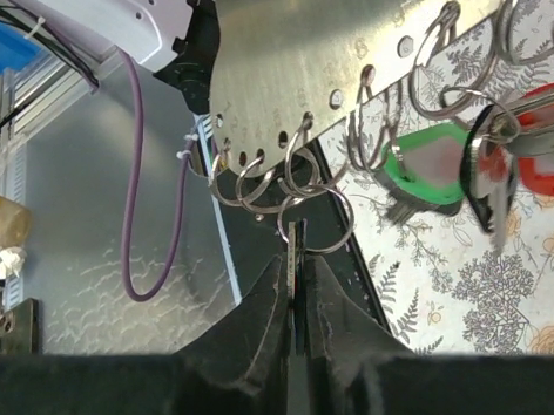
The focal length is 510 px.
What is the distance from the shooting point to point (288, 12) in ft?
0.387

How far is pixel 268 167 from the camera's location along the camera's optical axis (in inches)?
4.92

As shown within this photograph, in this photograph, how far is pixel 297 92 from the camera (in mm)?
116

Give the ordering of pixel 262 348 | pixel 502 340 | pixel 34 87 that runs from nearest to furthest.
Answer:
pixel 262 348 → pixel 502 340 → pixel 34 87

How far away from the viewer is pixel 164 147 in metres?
0.652

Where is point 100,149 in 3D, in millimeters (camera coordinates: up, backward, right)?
(84, -738, -252)

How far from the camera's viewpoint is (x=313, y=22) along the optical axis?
11.1 centimetres

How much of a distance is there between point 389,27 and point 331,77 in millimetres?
17

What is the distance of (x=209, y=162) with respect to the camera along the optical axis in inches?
23.59

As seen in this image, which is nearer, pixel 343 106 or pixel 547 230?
pixel 343 106

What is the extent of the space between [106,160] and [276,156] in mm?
646

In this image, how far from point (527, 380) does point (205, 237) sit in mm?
535

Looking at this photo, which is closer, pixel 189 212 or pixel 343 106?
pixel 343 106

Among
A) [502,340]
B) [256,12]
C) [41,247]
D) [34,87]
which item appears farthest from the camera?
[34,87]

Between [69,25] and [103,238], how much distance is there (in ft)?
1.134

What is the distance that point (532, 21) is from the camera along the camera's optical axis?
0.434m

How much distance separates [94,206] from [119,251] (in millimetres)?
99

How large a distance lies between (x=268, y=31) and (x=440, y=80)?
383 mm

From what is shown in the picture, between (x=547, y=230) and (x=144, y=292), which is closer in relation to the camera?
(x=547, y=230)

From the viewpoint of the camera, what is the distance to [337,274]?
0.455 meters

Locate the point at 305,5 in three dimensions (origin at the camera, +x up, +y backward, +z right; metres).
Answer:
(0.045, -0.113, 0.007)

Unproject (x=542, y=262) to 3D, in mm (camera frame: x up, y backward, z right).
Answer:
(-40, -364, 196)

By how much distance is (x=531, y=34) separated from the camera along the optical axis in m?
0.431
